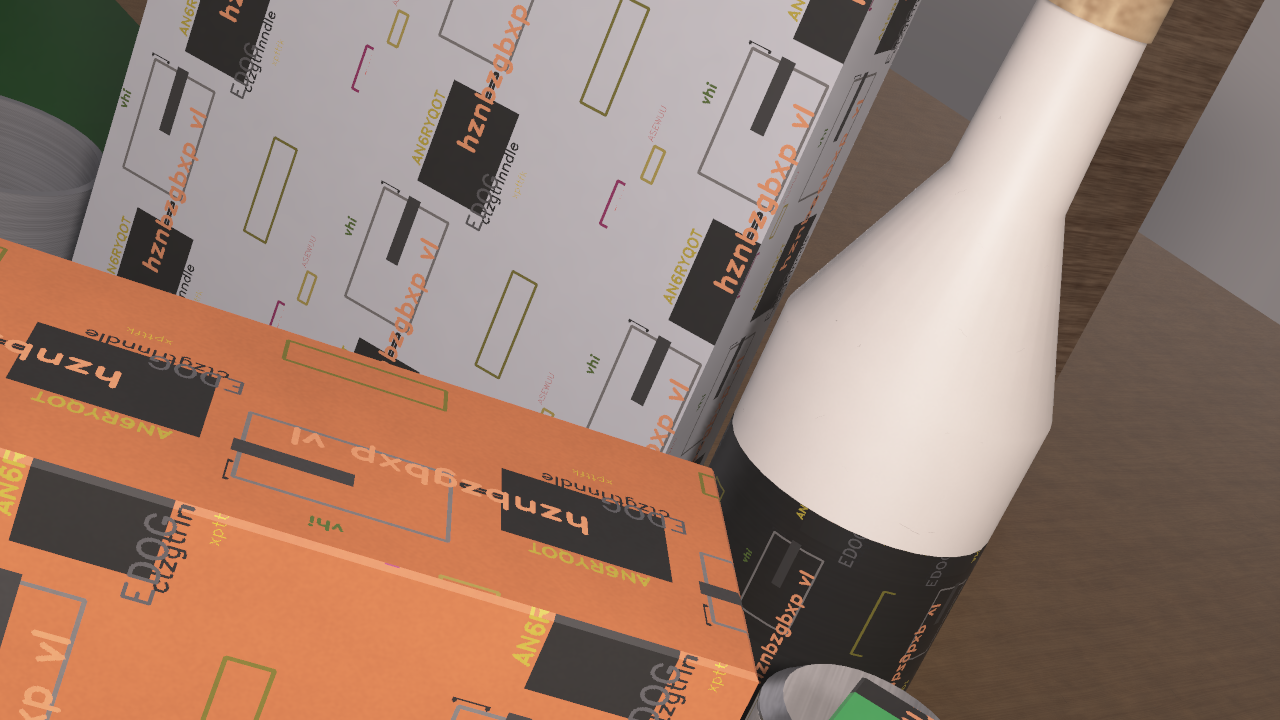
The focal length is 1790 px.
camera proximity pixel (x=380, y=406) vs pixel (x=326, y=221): pixel (x=380, y=406)
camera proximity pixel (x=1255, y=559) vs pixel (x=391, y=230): pixel (x=391, y=230)
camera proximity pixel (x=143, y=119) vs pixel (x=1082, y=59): pixel (x=1082, y=59)
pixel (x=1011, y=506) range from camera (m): 3.046
